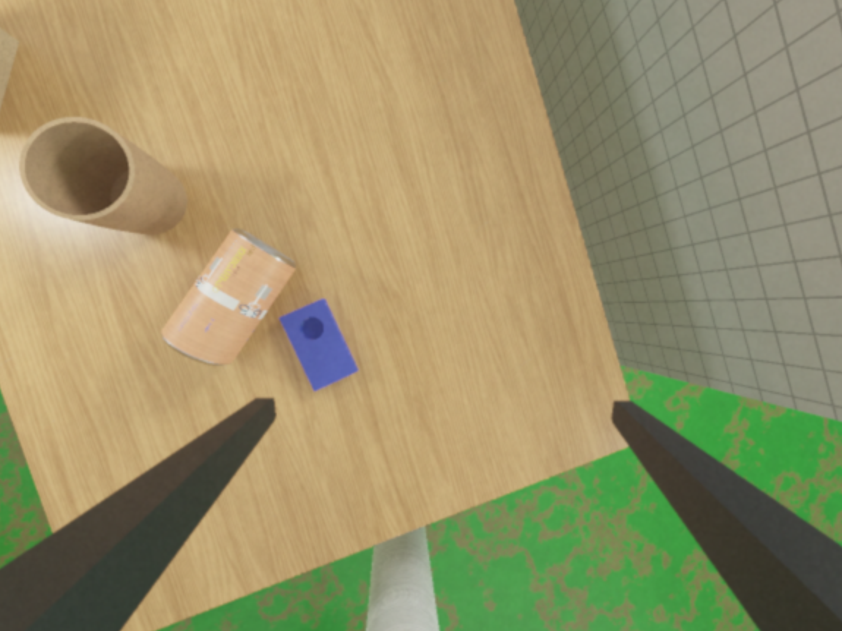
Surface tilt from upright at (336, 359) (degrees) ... 90
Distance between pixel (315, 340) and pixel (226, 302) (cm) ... 9.3
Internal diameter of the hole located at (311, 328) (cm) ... 2.5
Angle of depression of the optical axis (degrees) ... 86
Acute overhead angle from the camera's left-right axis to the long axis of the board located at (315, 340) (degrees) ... 66
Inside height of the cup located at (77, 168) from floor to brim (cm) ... 8.1
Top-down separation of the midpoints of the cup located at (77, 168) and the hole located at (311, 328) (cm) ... 21.2
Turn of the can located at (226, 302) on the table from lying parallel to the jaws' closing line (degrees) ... 58
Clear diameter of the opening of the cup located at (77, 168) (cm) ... 7.5
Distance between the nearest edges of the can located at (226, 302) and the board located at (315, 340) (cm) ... 1.4
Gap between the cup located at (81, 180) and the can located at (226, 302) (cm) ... 6.2
